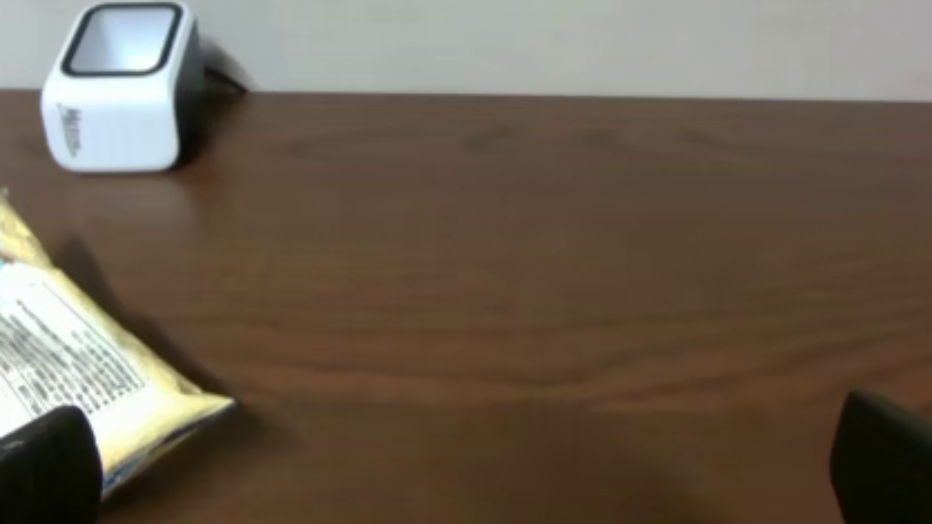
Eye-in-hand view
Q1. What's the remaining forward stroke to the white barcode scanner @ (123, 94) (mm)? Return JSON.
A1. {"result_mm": 381}

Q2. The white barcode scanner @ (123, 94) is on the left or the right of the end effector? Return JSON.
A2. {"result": "left"}

